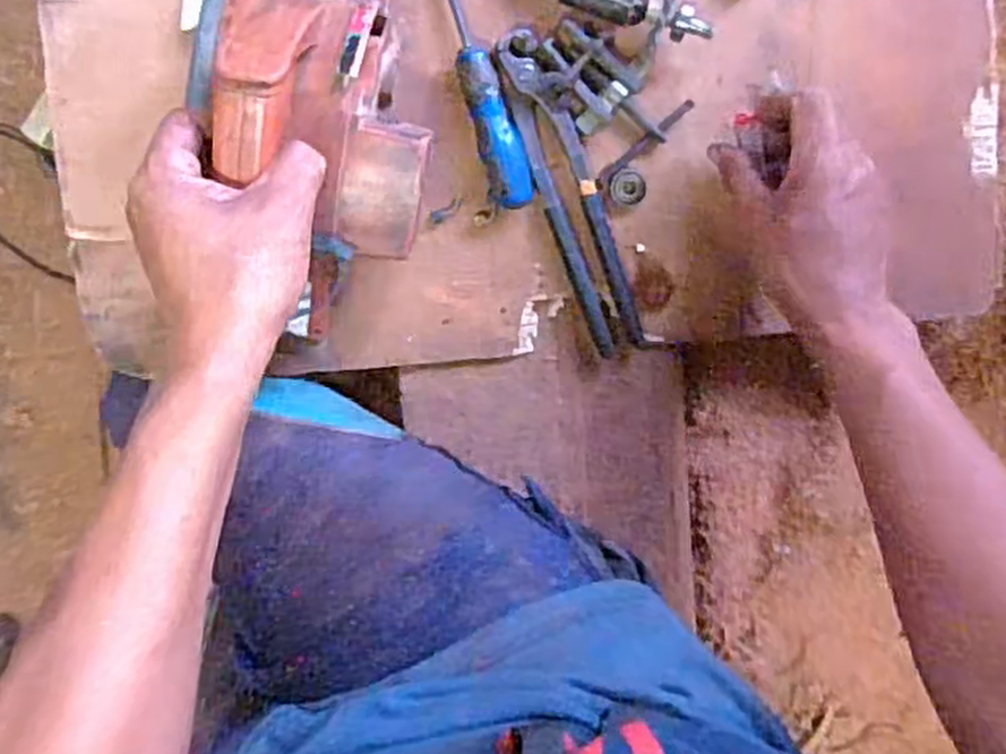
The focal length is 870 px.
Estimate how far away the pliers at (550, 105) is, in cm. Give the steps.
Edge pixels: (523, 30), (629, 346)
Physical span across the view ≈ 22.1 cm
Span in pixels = √((629 - 523)² + (346 - 30)²) = 333 px
Depth = focal length · physical span / span in pixels = 870 · 22.1 / 333 = 57.7 cm
